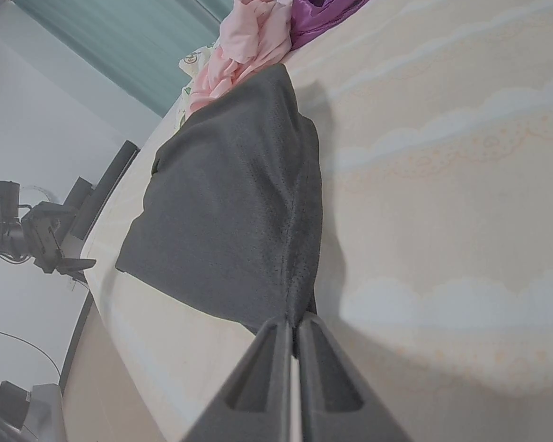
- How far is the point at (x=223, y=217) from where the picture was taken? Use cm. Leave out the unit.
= 14.7
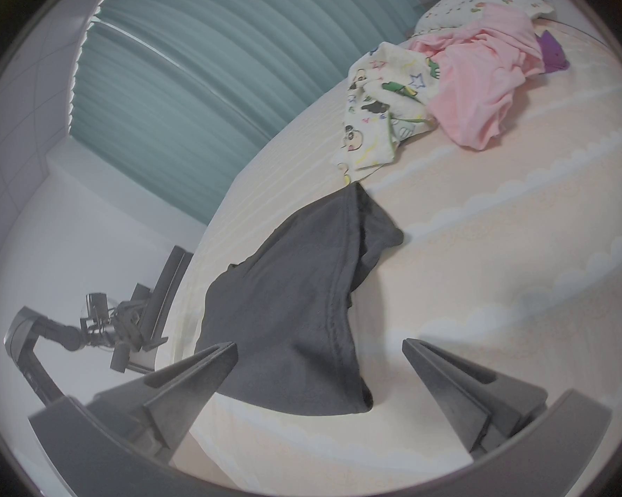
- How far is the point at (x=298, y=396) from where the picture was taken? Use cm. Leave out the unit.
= 10.3
